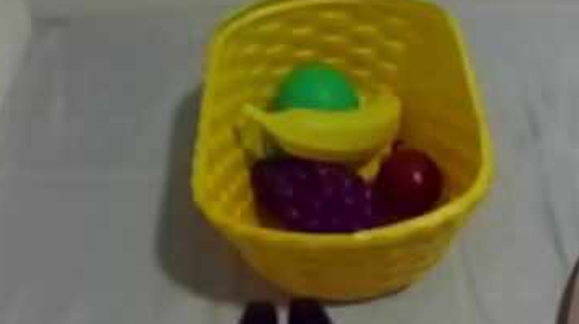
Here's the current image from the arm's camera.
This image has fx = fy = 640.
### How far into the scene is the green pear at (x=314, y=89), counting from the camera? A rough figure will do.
The camera is 49 centimetres from the green pear at (x=314, y=89).

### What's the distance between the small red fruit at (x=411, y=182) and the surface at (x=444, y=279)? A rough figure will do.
7 centimetres

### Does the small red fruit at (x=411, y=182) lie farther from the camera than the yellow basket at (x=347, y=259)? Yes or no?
Yes.

